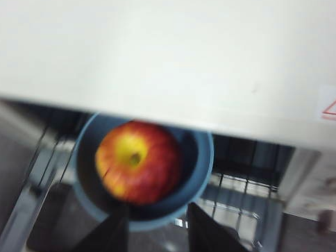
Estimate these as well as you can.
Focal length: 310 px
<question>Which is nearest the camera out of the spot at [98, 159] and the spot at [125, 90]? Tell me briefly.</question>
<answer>The spot at [125, 90] is closer to the camera.</answer>
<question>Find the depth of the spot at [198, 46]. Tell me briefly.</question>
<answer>Approximately 19.5 cm.</answer>
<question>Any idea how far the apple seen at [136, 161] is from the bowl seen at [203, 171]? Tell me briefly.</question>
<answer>About 5.3 cm apart.</answer>
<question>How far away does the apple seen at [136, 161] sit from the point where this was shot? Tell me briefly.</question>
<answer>Estimated at 24.5 cm.</answer>
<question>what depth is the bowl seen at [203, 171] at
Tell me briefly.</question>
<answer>Looks like 24.4 cm.</answer>
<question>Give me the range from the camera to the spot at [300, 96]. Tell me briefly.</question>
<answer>That's 16.7 cm.</answer>
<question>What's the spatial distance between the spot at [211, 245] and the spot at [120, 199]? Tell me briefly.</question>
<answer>approx 18.3 cm</answer>
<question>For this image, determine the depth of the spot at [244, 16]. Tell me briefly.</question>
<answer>Depth: 19.6 cm.</answer>
